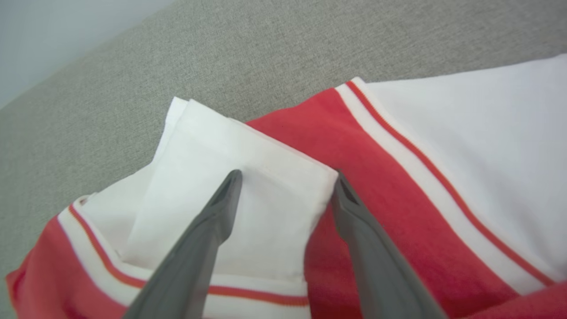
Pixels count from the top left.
In camera coordinates, the surface at 417,154 has a depth of 9.7 cm.
The camera is separated from the surface at 223,153 by 10.4 cm.
The surface at 394,17 has a depth from the camera of 12.3 cm.
